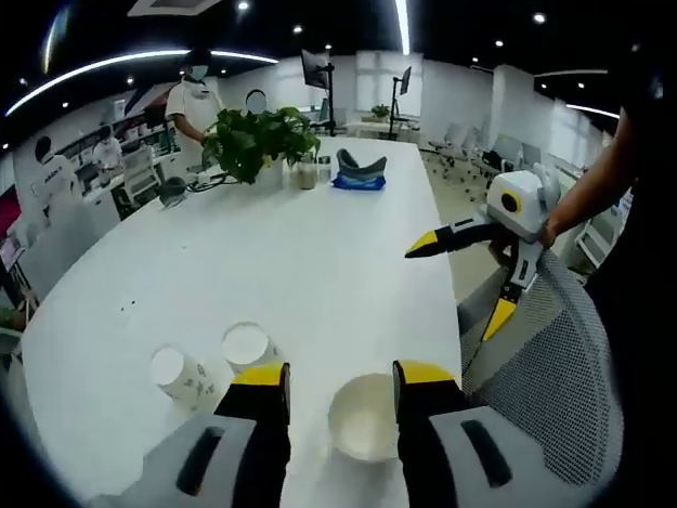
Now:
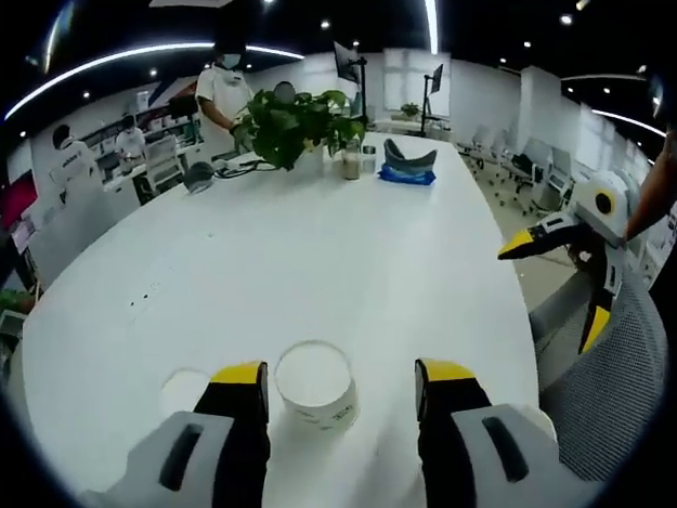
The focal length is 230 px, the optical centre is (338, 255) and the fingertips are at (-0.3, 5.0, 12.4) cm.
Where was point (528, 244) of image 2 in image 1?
[432, 243]
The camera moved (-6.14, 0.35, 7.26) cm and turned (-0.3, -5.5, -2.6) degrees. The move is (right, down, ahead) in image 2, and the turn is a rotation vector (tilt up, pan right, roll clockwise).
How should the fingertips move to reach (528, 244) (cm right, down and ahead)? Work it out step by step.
Match in image 1: (432, 243)
Lens distortion: too large to triangulate
Depth ≈ 19.0 cm
Right of the camera ≈ 21.0 cm
Down from the camera ≈ -1.2 cm
From the fingertips = (right, down, depth) - fingertips = (21.0, -1.2, 19.0) - (-0.3, 5.0, 12.4) = (21.3, -6.2, 6.6) cm
Between the fingers? no
